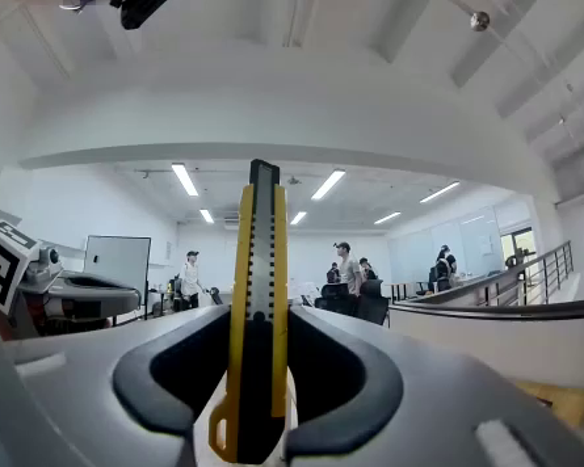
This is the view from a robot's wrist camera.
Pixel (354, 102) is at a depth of 1618 mm.
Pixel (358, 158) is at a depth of 1608 mm.
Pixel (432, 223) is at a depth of 5812 mm.
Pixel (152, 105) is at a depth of 1190 mm.
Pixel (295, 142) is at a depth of 1388 mm.
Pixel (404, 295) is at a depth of 6495 mm.
